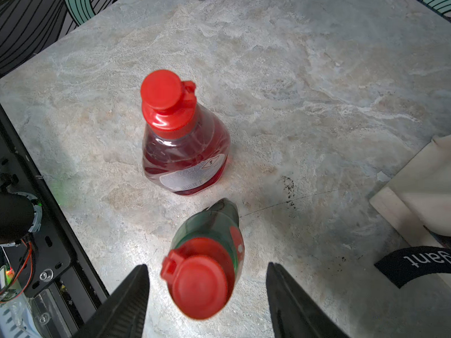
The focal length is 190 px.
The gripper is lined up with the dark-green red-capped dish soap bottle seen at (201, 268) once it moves 0 cm left and 2 cm up.
